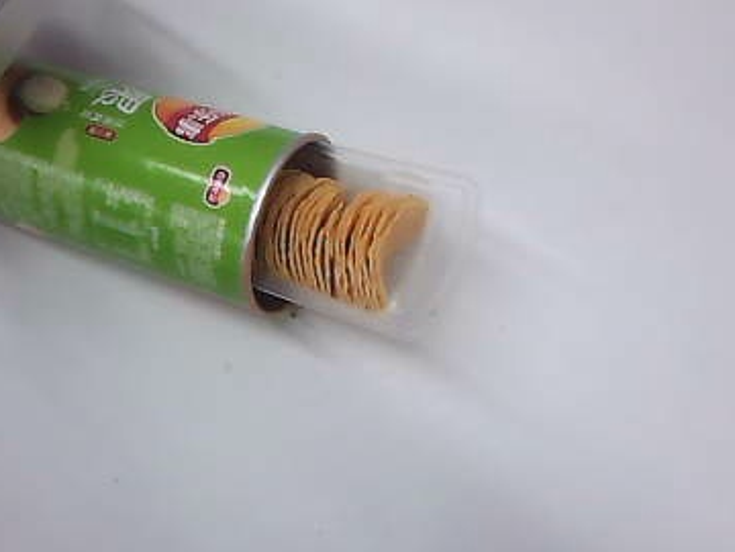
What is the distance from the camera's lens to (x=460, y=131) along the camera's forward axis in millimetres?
376

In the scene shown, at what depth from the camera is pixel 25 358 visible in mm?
394

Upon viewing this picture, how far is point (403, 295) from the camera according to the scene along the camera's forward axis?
362 mm

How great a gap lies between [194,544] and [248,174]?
145 mm

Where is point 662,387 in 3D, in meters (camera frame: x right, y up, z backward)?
(0.102, -0.039, -0.329)

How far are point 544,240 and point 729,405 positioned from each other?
0.283ft

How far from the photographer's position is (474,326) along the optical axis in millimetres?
352

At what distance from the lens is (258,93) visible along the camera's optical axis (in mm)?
405

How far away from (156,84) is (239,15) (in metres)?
0.050

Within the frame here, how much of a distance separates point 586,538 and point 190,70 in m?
0.258

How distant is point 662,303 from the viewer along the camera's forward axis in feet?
1.109

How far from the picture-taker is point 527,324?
347mm

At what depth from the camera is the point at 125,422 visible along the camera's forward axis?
0.374m

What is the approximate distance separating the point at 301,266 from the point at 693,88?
0.547 ft

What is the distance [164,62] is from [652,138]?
0.712 feet

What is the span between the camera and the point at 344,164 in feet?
1.253

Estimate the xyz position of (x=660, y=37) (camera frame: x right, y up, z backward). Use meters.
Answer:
(0.114, 0.093, -0.367)

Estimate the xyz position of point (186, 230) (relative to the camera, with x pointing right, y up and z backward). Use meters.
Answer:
(-0.062, 0.016, -0.316)
